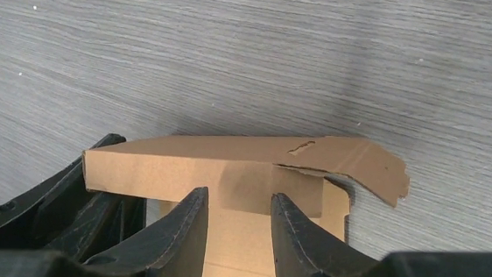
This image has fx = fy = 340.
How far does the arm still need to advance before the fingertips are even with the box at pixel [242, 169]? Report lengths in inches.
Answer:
0.6 in.
